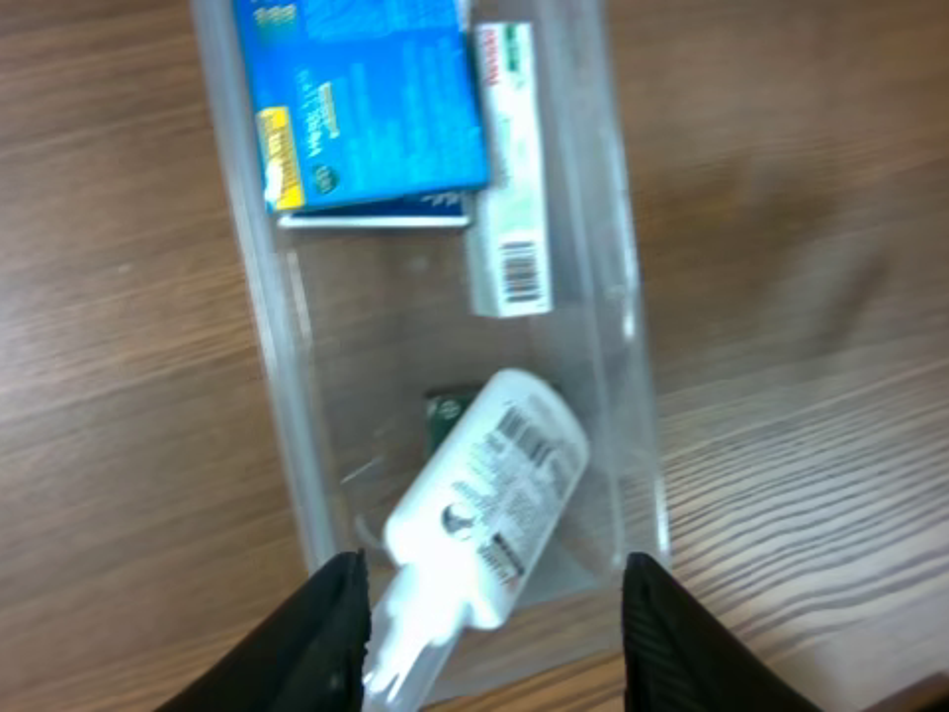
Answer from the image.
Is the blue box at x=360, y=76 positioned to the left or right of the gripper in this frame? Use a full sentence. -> Horizontally, the blue box at x=360, y=76 is offset from the gripper to the left.
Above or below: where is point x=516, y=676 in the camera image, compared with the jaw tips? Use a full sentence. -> Point x=516, y=676 appears below the jaw tips in the camera image.
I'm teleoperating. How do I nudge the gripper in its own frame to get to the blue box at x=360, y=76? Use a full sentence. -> The TCP reaches the blue box at x=360, y=76 after a tool-frame translation of 4.9 cm left, 6.2 cm up and 17.5 cm forward.
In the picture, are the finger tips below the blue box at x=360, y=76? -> Yes.
